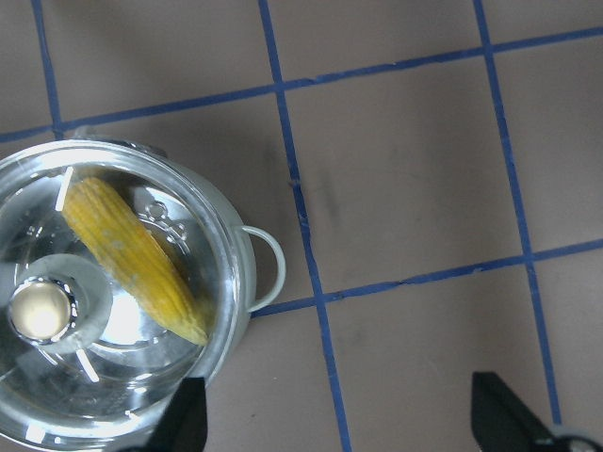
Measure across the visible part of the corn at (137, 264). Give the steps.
Real size ≈ 4.6 cm
Edges: (118, 281), (159, 246)
Apparent size = √((159 − 118)² + (281 − 246)²) = 54 px
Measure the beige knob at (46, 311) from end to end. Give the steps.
Real size ≈ 3.7 cm
Edges: (11, 311), (70, 311)
Apparent size = 70 − 11 = 59 px
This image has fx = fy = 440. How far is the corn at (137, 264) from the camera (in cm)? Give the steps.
Distance from the camera = focal length × real size ÷ apparent size = 440 × 4.6 ÷ 54 = 37.5 cm
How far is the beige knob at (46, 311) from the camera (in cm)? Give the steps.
Distance from the camera = focal length × real size ÷ apparent size = 440 × 3.7 ÷ 59 = 27.6 cm
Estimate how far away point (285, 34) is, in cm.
47.6
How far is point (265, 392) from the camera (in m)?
0.47
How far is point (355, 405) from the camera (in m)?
0.48
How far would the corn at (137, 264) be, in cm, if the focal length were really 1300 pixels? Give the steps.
Distance from the camera = focal length × real size ÷ apparent size = 1300 × 4.6 ÷ 54 = 110.7 cm
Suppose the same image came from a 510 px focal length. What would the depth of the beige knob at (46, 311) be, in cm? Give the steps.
Distance from the camera = focal length × real size ÷ apparent size = 510 × 3.7 ÷ 59 = 32.0 cm
